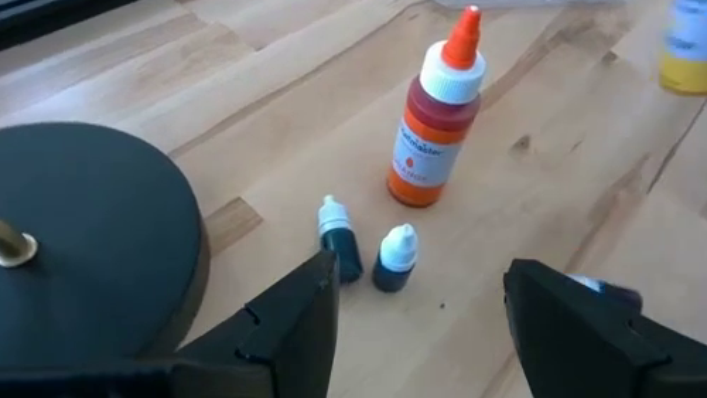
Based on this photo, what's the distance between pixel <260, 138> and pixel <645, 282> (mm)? 264 mm.
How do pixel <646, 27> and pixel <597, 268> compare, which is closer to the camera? Pixel <597, 268>.
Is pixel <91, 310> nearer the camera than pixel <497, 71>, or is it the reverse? Pixel <91, 310>.
